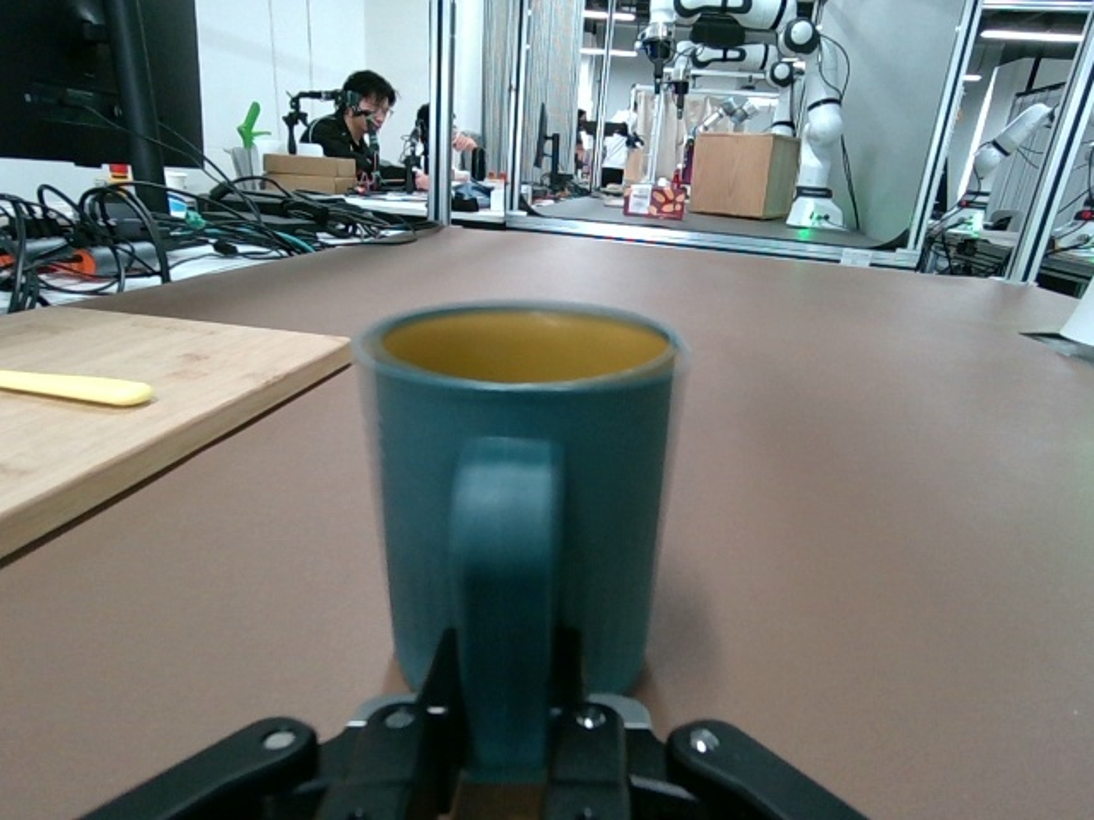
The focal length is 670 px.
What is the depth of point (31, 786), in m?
0.14
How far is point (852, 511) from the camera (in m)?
0.30
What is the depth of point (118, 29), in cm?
83.9
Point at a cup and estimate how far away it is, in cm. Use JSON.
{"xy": [518, 414], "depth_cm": 13.3}
